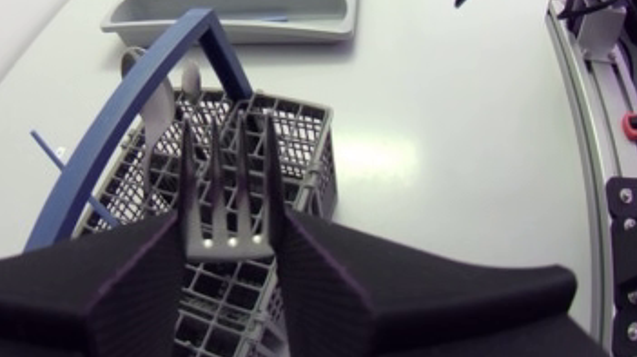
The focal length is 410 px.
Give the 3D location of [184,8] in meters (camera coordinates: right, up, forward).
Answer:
(-0.196, 0.254, 0.551)

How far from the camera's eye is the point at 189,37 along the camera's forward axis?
21.3 centimetres

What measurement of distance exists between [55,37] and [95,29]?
0.100m

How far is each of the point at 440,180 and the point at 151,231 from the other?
0.343 m

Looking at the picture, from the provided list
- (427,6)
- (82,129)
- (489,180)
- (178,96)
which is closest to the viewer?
(178,96)

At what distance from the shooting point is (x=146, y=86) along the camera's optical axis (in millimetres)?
187

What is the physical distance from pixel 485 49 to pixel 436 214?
0.235 m

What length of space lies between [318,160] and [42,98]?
495 mm

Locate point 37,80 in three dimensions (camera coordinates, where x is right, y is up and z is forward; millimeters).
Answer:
(-458, 150, 545)

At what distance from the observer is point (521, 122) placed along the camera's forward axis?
408mm

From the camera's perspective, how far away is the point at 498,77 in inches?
17.47

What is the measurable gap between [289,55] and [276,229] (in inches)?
17.20

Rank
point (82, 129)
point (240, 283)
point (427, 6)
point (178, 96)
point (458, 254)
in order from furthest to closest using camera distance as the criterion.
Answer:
point (427, 6)
point (82, 129)
point (458, 254)
point (178, 96)
point (240, 283)

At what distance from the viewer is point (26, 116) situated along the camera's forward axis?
1.645 ft

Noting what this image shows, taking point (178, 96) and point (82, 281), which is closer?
point (82, 281)

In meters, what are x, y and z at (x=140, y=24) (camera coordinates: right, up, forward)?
(-0.236, 0.206, 0.487)

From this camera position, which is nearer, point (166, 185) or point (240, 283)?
point (240, 283)

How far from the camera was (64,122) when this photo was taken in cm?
48.3

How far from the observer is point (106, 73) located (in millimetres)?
529

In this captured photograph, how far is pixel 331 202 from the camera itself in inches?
14.37

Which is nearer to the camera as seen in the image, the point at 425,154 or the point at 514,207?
the point at 514,207

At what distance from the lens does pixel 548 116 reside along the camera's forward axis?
1.336 feet

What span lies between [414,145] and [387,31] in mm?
181
